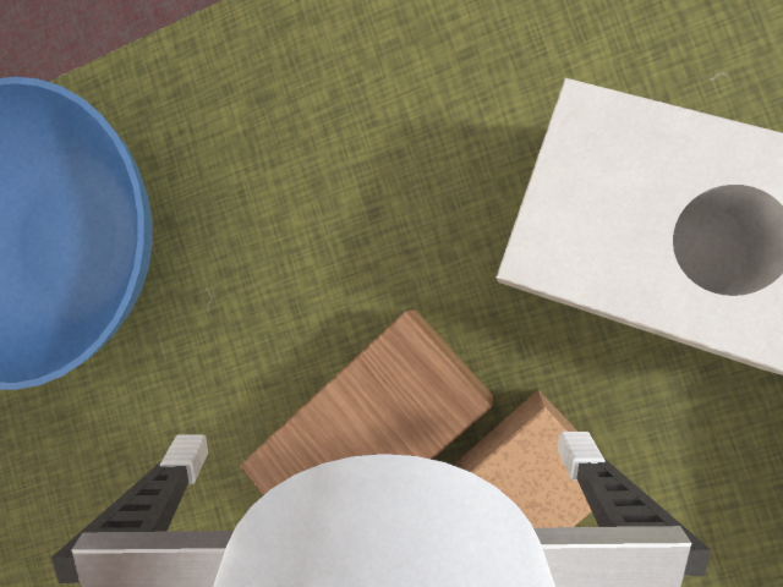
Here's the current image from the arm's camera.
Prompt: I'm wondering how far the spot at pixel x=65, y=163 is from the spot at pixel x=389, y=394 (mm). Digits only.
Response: 201

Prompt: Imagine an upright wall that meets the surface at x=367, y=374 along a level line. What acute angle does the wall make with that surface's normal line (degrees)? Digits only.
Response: 0

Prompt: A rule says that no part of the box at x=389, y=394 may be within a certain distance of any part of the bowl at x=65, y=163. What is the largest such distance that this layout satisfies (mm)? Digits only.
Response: 77

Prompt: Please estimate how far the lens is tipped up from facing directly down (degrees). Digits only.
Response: 11

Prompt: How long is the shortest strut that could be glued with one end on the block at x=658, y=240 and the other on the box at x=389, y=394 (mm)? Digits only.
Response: 35

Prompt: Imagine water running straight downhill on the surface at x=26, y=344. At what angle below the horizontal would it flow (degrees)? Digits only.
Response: 47

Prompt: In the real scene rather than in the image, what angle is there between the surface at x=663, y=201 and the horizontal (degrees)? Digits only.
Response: 0

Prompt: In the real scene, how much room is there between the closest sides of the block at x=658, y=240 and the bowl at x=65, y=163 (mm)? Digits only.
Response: 144

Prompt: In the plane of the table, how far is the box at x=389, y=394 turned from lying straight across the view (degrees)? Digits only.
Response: 43

